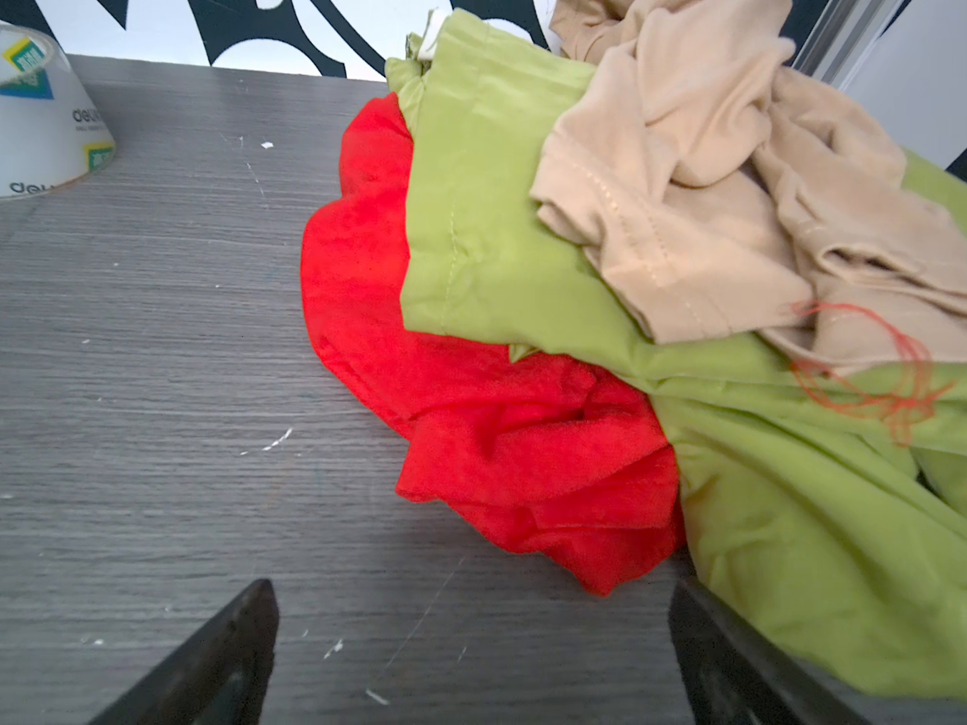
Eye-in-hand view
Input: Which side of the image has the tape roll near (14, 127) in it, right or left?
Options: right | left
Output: left
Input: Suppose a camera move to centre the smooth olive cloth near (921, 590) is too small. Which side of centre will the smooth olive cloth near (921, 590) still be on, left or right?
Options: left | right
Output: right
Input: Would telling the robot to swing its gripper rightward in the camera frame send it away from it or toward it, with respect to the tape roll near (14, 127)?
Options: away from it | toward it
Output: away from it
